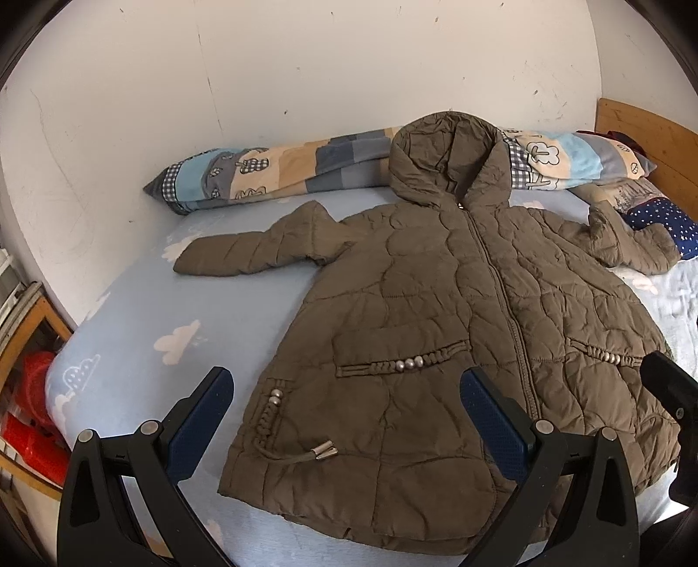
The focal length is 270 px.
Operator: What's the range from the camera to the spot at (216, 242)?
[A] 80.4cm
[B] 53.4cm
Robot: B
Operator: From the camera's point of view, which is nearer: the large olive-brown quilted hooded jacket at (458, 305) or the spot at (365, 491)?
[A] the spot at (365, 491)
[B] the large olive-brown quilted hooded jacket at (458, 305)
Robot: A
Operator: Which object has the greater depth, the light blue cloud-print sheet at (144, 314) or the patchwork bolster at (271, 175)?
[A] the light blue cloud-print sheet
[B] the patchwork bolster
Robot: B
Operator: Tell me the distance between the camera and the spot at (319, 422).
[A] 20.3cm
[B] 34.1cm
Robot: A
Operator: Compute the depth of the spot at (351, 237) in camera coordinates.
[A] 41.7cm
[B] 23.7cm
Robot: A
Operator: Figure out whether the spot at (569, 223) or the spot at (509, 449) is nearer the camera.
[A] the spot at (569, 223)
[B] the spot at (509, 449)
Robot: B
